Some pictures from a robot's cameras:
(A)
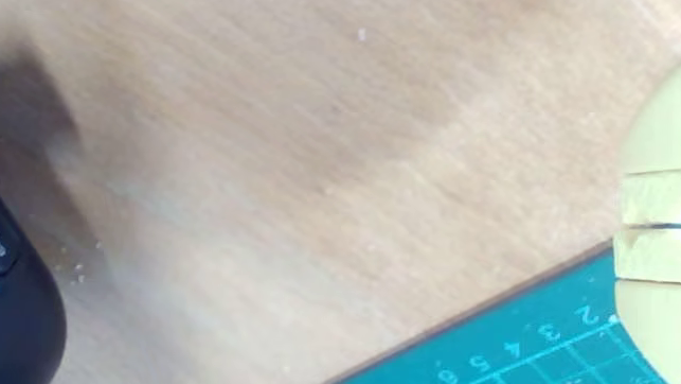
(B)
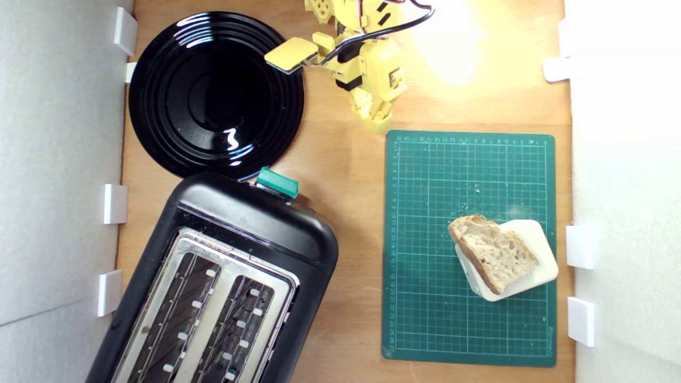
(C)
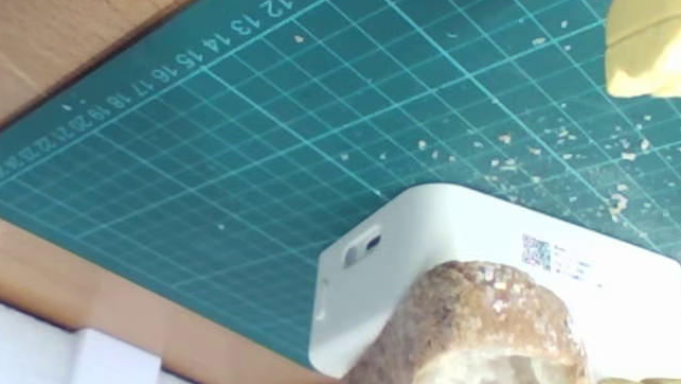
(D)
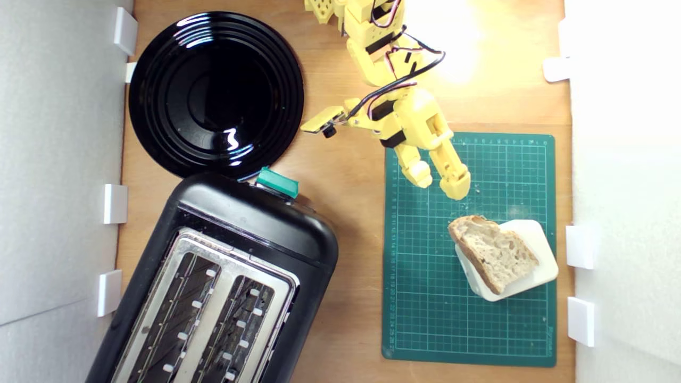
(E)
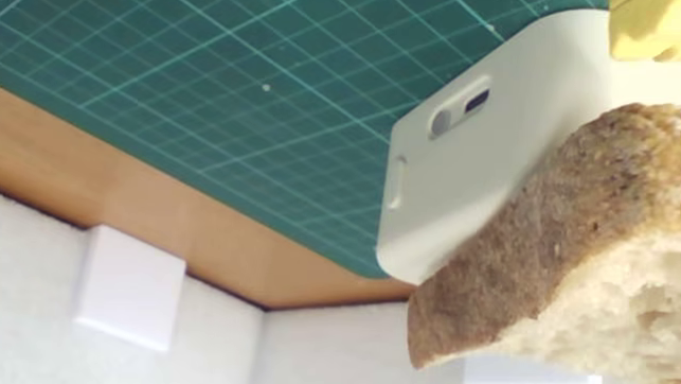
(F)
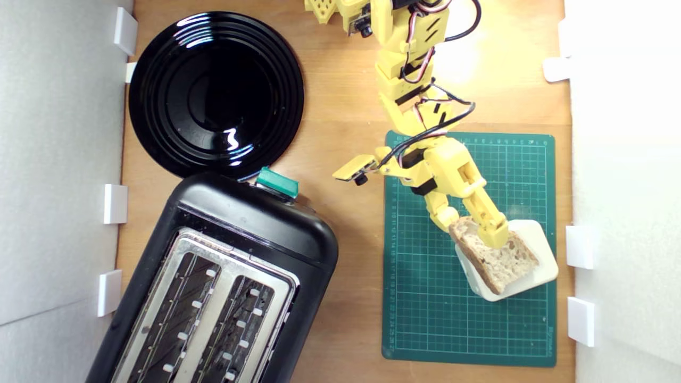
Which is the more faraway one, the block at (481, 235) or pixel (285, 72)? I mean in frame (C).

the block at (481, 235)

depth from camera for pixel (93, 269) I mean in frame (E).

493 millimetres

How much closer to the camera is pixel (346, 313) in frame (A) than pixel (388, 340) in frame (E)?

224 millimetres

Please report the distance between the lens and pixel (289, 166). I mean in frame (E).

382 millimetres

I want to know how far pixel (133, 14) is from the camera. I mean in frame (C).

279 millimetres

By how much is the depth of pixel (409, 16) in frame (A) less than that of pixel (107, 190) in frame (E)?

196 millimetres

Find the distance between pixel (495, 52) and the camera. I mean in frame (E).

281 millimetres

